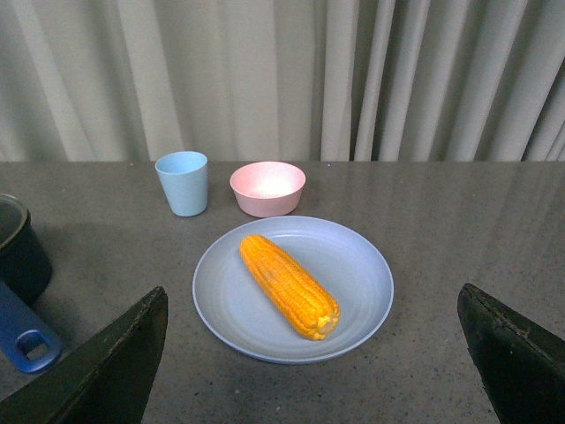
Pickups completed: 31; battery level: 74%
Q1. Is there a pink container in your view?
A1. Yes, there is a pink container near the back of the table.

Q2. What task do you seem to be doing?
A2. I seem to be picking up or placing food in a tabletop kitchen scene.

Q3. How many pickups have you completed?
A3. 31 pickups

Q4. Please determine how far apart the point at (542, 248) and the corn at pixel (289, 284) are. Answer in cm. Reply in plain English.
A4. I'd say 38.2 centimeters.

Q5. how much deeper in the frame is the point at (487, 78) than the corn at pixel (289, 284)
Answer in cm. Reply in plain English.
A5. The gap is 25.5 centimeters.

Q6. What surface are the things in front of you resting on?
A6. A dark grey tabletop

